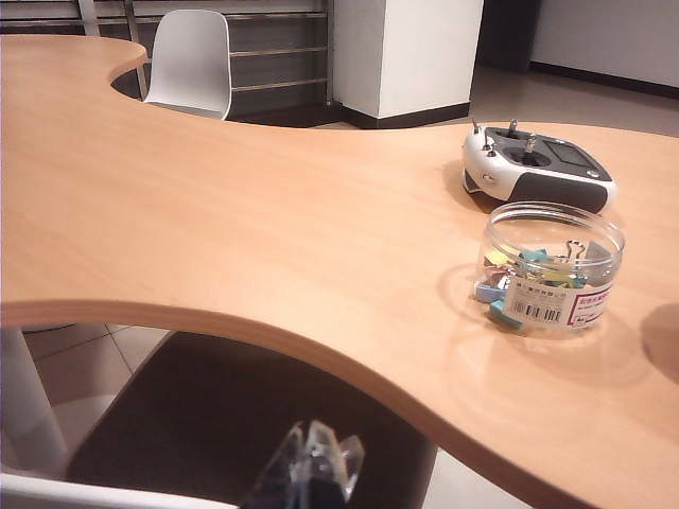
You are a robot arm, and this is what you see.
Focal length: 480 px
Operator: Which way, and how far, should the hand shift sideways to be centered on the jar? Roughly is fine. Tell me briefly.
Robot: 147 mm right, roughly.
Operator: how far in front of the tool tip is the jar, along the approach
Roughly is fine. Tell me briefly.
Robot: 224 mm along the approach axis.
